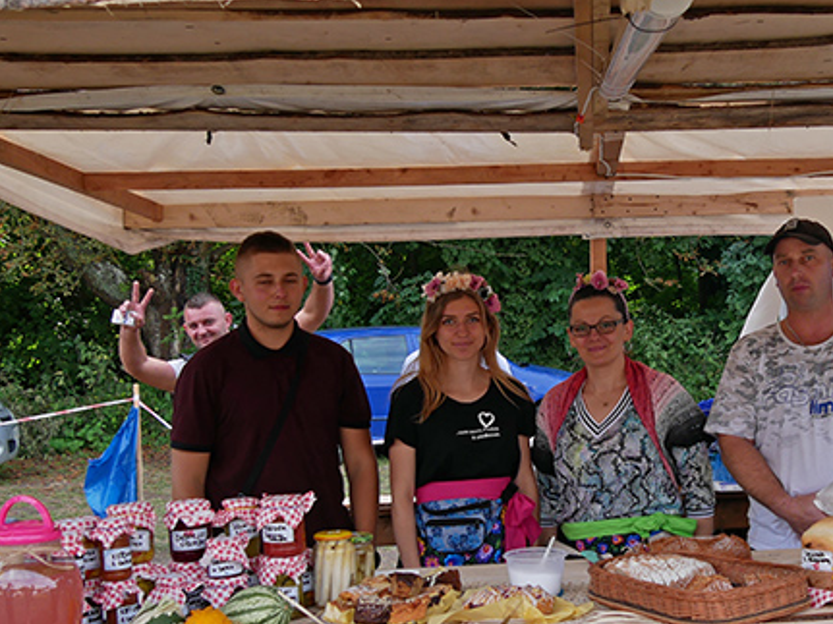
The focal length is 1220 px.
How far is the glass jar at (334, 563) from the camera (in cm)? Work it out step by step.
Endpoints: (322, 530), (322, 607)
True size ≈ 16.2 cm
Size in pixels = 607 − 530 = 77 px
Distance = focal length × true size / size in pixels = 1220 × 16.2 / 77 = 256.7 cm
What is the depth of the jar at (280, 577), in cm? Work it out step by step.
Endpoints: (256, 570), (307, 570)
True size ≈ 10.7 cm
Size in pixels = 307 − 256 = 51 px
Distance = focal length × true size / size in pixels = 1220 × 10.7 / 51 = 256.0 cm
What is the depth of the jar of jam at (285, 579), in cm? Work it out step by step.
Endpoints: (255, 571), (307, 571)
True size ≈ 10.8 cm
Size in pixels = 307 − 255 = 52 px
Distance = focal length × true size / size in pixels = 1220 × 10.8 / 52 = 253.4 cm
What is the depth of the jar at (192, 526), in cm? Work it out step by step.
Endpoints: (189, 498), (189, 562)
True size ≈ 13.1 cm
Size in pixels = 562 − 498 = 64 px
Distance = focal length × true size / size in pixels = 1220 × 13.1 / 64 = 249.7 cm
